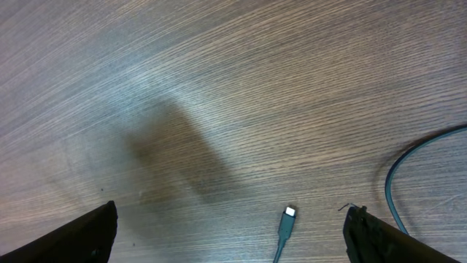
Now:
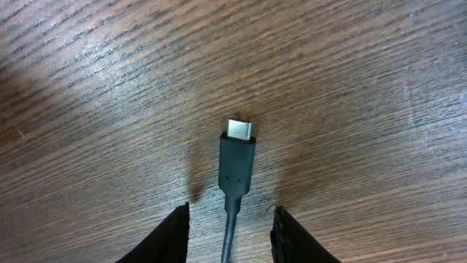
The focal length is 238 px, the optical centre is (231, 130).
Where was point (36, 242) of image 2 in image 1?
[182, 243]
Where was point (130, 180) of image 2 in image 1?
[240, 222]
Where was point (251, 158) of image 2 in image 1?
[293, 223]
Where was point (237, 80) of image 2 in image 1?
[293, 194]
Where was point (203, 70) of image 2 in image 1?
[281, 187]
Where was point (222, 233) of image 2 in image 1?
[272, 259]
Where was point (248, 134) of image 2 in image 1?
[293, 214]
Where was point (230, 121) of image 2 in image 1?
[287, 207]
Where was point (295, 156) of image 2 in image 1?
[311, 228]
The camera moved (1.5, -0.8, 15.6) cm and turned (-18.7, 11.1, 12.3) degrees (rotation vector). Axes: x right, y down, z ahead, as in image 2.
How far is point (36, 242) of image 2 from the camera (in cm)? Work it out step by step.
Same point in image 1: (182, 243)
Lens distortion: small
Corrected for the turn = (182, 243) rotated by (18.7, -11.1, -12.3) degrees = (155, 173)
Disparity in x = 155 − 36 = 119 px
Pixels from centre = 155 − 231 = -76 px
Depth = (focal length × move right − pixels from centre × move ahead) ÷ disparity = (238 × 1.5 − (-76) × 15.6) ÷ 119 = (357 − (-1185.6)) ÷ 119 = 1542.6 ÷ 119 = 13.0 cm
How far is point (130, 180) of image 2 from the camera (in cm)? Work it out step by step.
Same point in image 1: (240, 222)
Lens distortion: small
Corrected for the turn = (240, 222) rotated by (18.7, -11.1, -12.3) degrees = (205, 142)
Disparity in x = 205 − 130 = 75 px
Pixels from centre = 205 − 231 = -26 px
Depth = (focal length × move right − pixels from centre × move ahead) ÷ disparity = (238 × 1.5 − (-26) × 15.6) ÷ 75 = (357 − (-405.6)) ÷ 75 = 762.6 ÷ 75 = 10.2 cm
